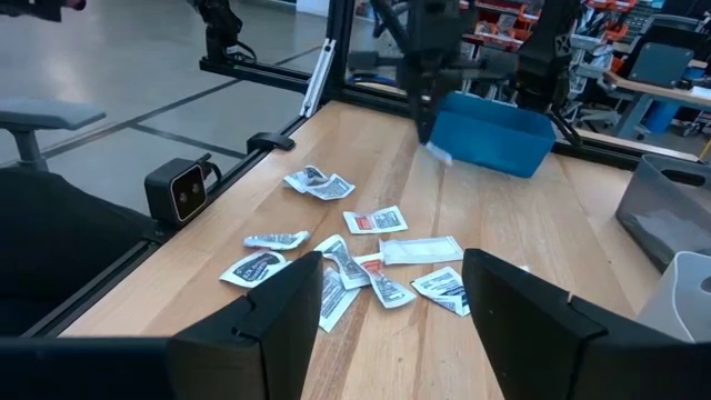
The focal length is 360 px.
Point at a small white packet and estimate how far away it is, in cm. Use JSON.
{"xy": [383, 221], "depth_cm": 38.4}
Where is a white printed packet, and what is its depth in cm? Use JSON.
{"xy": [256, 268], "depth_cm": 29.5}
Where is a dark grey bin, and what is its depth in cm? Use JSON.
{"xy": [664, 206], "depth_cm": 39.0}
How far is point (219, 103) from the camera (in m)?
2.55
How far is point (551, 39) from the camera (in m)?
0.56
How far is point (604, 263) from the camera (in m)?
0.38
